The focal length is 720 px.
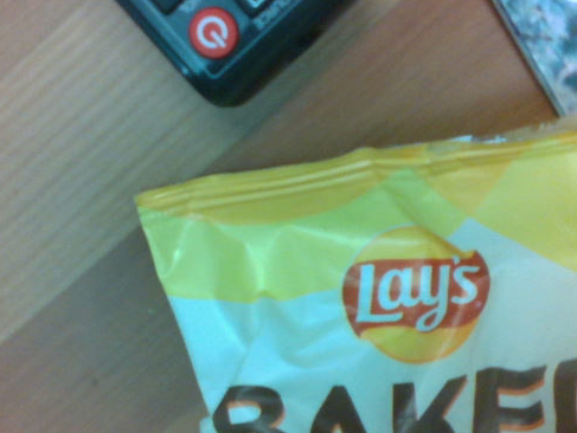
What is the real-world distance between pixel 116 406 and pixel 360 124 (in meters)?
0.08

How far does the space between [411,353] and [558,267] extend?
0.092ft

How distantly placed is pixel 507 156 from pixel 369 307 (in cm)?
3.5

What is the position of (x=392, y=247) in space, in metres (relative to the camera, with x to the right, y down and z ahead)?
(0.017, 0.005, 0.118)

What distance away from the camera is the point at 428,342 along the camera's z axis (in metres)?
0.12

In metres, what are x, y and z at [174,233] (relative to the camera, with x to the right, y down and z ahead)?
(-0.020, 0.003, 0.124)

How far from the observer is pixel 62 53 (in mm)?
141

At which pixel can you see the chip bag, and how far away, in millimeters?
[395,337], 123 millimeters

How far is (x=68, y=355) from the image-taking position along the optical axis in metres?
0.16

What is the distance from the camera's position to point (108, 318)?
15.6cm

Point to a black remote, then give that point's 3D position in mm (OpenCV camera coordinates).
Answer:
(229, 11), at (-10, -33, 116)

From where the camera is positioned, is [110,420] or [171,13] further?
[110,420]

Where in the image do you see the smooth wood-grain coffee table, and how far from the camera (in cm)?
[4, 253], 14.8 cm

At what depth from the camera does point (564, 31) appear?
5.57 inches

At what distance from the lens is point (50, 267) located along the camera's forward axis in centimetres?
15.0

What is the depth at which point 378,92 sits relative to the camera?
147mm

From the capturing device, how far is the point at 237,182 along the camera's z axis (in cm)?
12.6

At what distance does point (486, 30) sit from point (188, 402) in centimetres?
10.1
